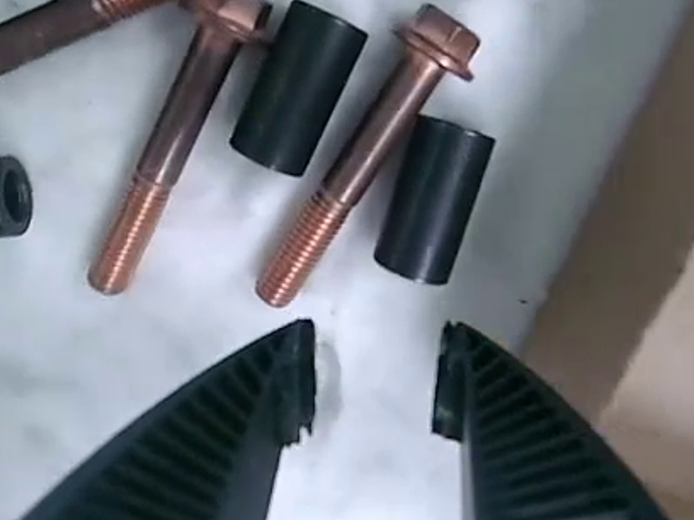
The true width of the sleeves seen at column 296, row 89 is 1.7 centimeters.
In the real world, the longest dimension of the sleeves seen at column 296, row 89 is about 3.3 centimeters.
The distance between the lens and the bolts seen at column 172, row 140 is 16.3 centimeters.
